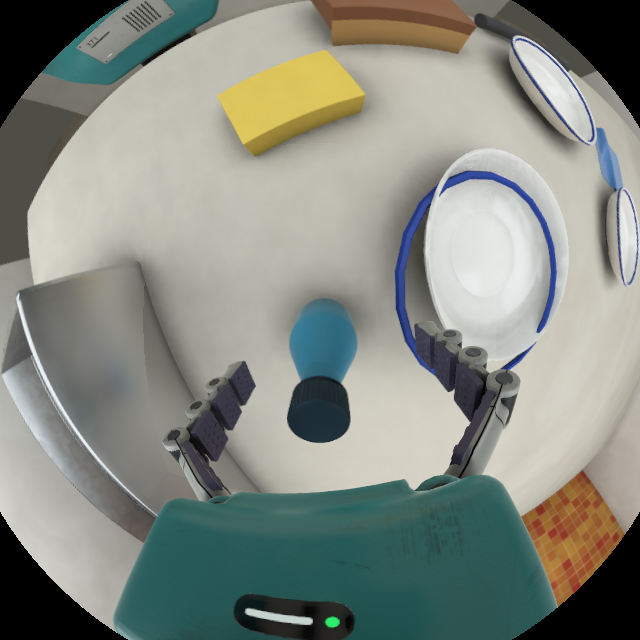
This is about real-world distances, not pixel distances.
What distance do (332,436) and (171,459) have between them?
0.752 ft

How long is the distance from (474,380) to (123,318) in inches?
11.66

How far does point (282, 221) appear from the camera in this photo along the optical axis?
19.9cm

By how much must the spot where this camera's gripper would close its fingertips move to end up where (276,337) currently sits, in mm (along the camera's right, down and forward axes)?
(-53, -7, 89)

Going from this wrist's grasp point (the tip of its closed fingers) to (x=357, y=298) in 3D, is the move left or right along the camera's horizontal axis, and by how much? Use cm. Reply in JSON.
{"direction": "right", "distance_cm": 3.0}

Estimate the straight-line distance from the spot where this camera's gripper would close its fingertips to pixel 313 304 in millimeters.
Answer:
67

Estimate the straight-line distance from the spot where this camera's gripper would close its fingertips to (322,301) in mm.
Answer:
71

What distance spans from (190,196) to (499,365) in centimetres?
44.0

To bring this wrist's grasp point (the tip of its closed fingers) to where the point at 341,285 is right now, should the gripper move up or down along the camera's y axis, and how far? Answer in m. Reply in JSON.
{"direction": "up", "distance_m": 0.059}

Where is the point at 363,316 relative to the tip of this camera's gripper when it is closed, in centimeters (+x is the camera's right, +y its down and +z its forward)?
(3.7, -2.9, 7.8)

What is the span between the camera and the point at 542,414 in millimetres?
276

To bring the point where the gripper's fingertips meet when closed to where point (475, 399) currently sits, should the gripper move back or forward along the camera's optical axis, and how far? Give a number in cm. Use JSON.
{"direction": "back", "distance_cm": 7.6}

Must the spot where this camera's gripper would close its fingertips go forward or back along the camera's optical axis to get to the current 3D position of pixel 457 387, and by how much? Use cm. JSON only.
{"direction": "back", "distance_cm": 6.1}

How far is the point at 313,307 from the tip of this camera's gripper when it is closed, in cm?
5.7

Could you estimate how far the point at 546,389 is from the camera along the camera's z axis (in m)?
0.26

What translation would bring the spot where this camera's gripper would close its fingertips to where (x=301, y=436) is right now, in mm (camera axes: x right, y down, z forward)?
(-16, 32, -47)

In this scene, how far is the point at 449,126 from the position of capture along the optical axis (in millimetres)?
152

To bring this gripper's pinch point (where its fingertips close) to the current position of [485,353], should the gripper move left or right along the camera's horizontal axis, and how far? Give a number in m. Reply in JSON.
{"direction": "right", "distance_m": 0.069}

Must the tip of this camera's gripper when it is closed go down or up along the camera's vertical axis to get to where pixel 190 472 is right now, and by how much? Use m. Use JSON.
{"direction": "down", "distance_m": 0.035}

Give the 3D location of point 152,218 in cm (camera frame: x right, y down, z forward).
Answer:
(-19.9, -12.1, 19.6)
